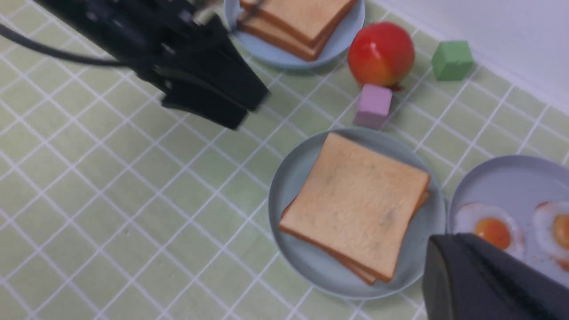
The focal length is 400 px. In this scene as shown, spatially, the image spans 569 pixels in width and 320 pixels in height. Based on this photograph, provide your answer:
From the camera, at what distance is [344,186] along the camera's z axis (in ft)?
1.334

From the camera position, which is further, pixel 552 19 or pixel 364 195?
pixel 552 19

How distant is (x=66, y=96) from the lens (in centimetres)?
50.1

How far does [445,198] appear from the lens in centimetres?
45.5

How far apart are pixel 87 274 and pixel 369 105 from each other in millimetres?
349

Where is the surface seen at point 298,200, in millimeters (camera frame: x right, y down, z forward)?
(5, 33, 401)

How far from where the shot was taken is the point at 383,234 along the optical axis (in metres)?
0.387

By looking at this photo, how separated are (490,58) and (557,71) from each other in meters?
0.081

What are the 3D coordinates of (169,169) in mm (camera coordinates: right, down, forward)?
(-141, 2, 461)

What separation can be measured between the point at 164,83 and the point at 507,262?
290mm

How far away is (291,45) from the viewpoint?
52.0 cm

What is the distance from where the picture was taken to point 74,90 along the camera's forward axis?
0.505 m

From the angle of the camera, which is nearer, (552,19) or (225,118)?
(225,118)

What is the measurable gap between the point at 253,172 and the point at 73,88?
10.08 inches

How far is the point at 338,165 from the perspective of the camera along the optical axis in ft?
1.367

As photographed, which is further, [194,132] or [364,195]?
[194,132]

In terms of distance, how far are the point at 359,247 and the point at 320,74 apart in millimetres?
245

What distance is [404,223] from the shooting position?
39.1 cm

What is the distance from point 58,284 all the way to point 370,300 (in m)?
0.311

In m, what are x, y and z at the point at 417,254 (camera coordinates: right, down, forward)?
(0.130, 0.091, 0.423)

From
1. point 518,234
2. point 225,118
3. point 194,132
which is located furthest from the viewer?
point 194,132

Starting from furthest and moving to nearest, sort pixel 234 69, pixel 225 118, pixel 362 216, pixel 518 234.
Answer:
1. pixel 518 234
2. pixel 362 216
3. pixel 225 118
4. pixel 234 69

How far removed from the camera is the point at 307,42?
19.96 inches
